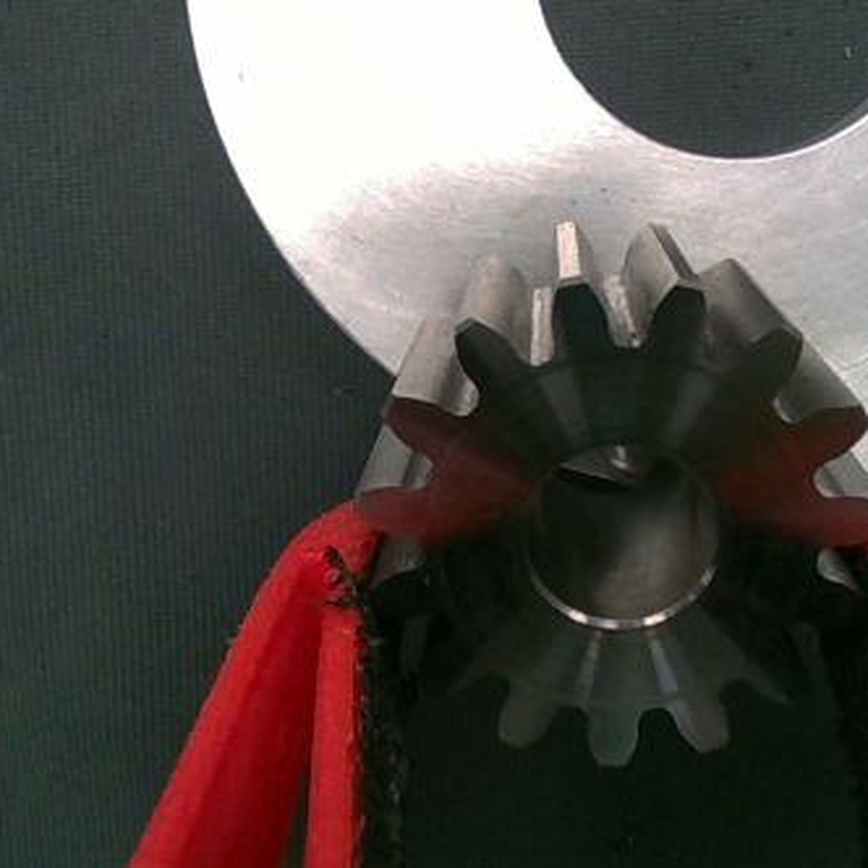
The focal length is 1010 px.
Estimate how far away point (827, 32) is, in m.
0.131
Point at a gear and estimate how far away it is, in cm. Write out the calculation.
Location: (605, 435)
Opposite edges: (452, 619), (803, 346)
Size in the image = sqrt((803 - 452)^2 + (619 - 346)^2) = 445 px
True size ≈ 3.6 cm
Depth = focal length * true size / size in the image = 1010 * 3.6 / 445 = 8.2 cm
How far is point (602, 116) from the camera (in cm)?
12.8
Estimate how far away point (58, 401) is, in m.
0.141
